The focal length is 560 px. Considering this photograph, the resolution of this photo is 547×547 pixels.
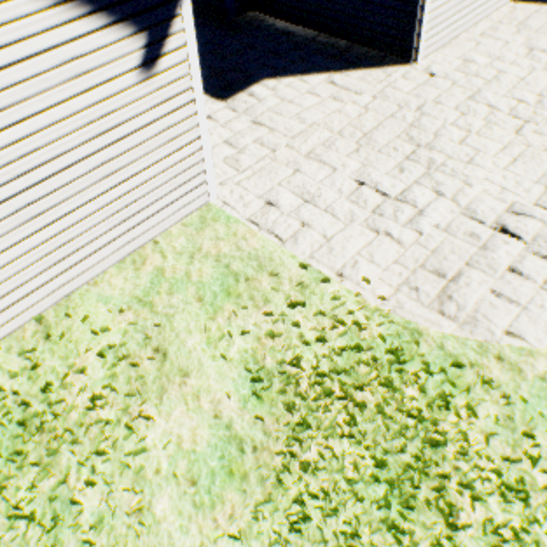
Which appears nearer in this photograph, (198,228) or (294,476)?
(294,476)

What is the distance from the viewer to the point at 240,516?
4.67 metres

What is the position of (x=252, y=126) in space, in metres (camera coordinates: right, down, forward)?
(-0.33, -2.30, 8.41)

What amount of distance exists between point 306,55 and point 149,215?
5.24 metres

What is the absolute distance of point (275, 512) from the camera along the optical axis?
468 centimetres

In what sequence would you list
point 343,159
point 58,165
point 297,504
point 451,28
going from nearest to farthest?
point 297,504
point 58,165
point 343,159
point 451,28

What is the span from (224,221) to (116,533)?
3641 mm

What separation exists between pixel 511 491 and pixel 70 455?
364 cm

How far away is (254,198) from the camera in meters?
7.26

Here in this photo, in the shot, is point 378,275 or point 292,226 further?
point 292,226

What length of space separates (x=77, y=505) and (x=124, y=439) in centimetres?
61

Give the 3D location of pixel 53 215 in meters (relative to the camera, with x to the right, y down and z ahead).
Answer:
(-2.23, -0.60, 5.52)

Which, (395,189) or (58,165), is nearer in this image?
(58,165)

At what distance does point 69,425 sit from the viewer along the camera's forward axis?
17.1ft

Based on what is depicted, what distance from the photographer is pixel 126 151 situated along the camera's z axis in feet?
19.0

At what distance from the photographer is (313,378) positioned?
5.39 metres

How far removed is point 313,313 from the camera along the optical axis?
592 cm

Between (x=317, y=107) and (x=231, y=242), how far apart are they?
10.7ft

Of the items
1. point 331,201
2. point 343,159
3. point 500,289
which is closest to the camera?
point 500,289

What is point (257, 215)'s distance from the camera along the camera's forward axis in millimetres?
7025

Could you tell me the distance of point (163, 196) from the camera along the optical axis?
6.55 meters

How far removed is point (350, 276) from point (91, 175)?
2.99 meters

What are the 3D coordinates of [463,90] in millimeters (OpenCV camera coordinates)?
(3071, -3007, 8880)
